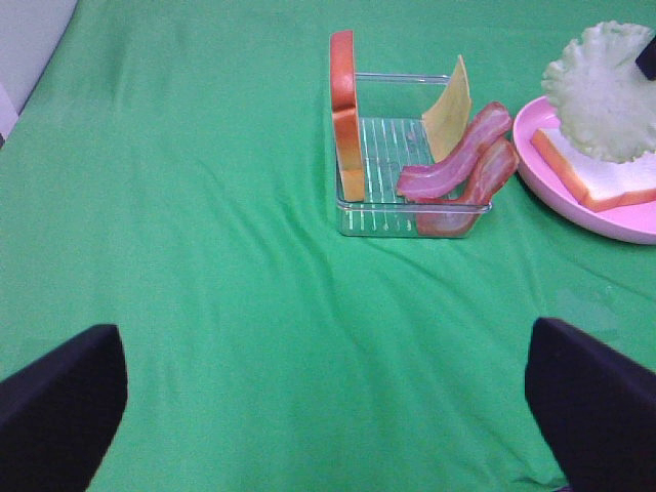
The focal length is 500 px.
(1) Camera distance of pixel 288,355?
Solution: 38.4 centimetres, roughly.
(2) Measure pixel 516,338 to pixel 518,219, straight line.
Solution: Estimated: 13.0 centimetres.
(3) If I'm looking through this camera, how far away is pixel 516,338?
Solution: I'd say 40.4 centimetres.
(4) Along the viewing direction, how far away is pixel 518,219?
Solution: It's about 48.7 centimetres away.
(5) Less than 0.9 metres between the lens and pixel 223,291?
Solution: yes
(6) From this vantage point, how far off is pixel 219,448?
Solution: It's 34.0 centimetres away.
